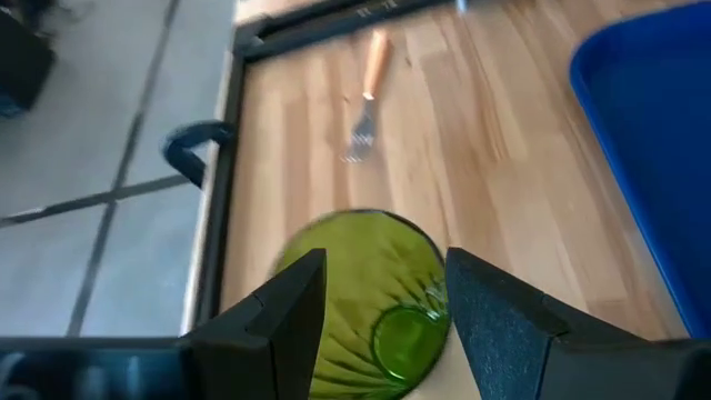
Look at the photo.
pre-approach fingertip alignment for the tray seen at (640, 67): right by 26.6 cm / up by 6.2 cm
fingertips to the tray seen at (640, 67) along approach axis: 27.8 cm
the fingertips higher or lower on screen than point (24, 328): higher
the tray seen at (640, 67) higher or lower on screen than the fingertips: higher
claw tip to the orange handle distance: 42.8 cm
